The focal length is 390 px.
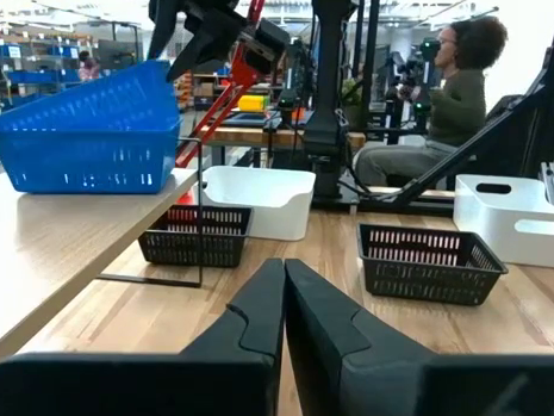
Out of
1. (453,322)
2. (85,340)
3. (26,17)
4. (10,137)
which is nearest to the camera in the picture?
(10,137)

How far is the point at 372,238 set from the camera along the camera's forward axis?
535mm

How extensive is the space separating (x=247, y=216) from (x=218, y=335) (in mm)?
519

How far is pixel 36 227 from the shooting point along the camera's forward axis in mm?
273

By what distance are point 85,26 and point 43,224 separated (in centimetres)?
418.2

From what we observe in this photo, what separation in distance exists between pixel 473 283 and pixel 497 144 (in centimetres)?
38.3

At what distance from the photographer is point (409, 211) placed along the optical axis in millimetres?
748

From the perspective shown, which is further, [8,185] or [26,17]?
[26,17]

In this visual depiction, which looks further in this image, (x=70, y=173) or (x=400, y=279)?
(x=400, y=279)

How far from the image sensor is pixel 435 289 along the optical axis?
0.45 meters

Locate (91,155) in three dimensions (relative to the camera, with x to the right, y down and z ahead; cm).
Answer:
(-15.9, -4.5, 32.1)

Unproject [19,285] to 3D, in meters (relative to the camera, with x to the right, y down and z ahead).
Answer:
(-0.140, 0.042, 0.200)

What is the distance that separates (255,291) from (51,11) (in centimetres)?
445.9

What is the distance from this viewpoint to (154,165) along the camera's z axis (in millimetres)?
321

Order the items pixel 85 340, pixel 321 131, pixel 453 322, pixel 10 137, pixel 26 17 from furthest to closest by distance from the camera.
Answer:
pixel 26 17 → pixel 321 131 → pixel 453 322 → pixel 85 340 → pixel 10 137

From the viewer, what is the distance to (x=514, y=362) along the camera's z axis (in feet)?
0.12

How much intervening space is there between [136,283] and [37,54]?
405.2 centimetres

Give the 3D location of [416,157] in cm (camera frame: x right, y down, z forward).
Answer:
(54.6, -19.7, 155.5)

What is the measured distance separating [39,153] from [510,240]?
58.7cm

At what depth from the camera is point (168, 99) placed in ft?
1.36

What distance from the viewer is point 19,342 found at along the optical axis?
0.17m

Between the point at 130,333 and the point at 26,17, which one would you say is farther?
the point at 26,17

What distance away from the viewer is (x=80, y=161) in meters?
0.33
